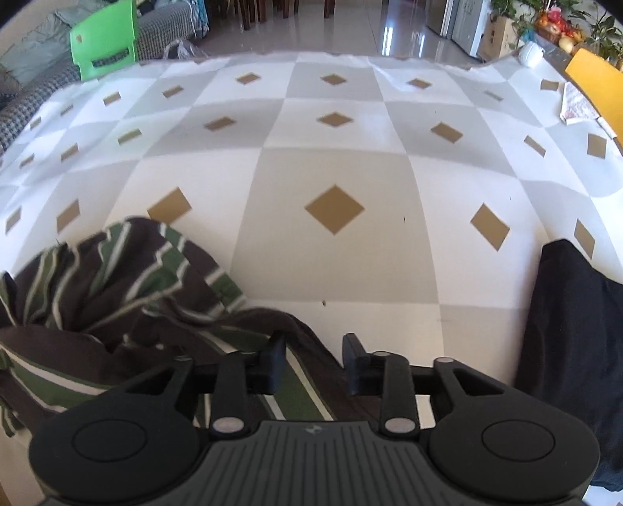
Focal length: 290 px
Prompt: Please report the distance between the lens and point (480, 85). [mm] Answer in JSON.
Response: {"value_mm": 484}

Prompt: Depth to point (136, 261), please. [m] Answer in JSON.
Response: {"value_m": 0.212}

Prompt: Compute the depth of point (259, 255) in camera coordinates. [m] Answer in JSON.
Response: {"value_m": 0.239}

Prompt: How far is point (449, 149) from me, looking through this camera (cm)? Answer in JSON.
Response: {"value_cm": 34.0}

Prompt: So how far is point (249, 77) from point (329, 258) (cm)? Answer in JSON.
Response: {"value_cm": 46.4}

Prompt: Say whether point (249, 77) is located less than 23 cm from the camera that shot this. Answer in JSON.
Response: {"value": false}

